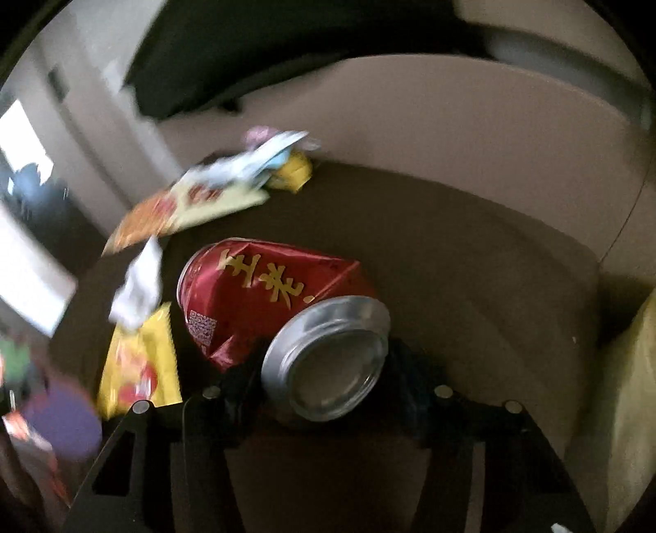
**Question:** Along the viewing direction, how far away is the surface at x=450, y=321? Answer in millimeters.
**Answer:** Approximately 125 mm

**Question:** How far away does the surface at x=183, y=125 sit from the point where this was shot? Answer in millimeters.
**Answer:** Approximately 399 mm

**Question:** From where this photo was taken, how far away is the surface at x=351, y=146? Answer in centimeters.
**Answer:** Approximately 22.6 cm

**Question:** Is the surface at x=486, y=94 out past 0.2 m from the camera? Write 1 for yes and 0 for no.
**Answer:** 0

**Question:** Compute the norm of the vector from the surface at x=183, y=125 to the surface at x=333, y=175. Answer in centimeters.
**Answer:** Approximately 41.1 cm

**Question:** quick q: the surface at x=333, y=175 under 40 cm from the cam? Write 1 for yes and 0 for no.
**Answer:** 1

